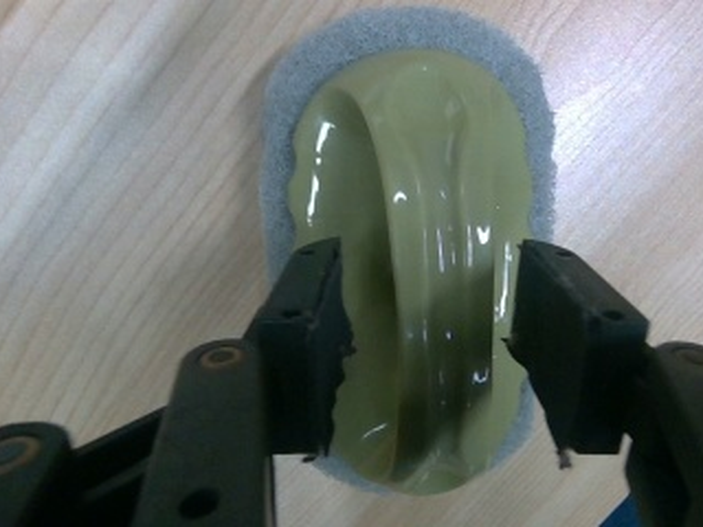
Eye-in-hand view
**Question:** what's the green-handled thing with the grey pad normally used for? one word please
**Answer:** cleaning

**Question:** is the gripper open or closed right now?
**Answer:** open, fingers spread apart

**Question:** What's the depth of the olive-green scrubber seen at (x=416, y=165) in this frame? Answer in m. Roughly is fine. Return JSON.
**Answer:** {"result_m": 0.09}

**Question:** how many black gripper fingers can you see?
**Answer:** there are two gripper fingers.

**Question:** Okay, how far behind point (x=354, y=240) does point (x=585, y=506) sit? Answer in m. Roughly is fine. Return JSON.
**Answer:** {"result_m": 0.06}

